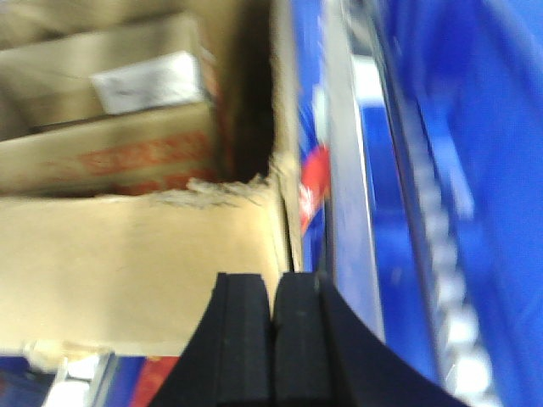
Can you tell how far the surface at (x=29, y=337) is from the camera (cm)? Roughly 27.5 cm.
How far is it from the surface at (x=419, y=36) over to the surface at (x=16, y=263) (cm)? They're about 46.1 cm apart.
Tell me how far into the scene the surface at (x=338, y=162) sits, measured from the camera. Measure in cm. Estimated at 42.3 cm.
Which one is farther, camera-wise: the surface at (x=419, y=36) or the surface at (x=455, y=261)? The surface at (x=419, y=36) sits farther back.
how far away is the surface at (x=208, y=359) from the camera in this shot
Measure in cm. Roughly 7.7 cm.
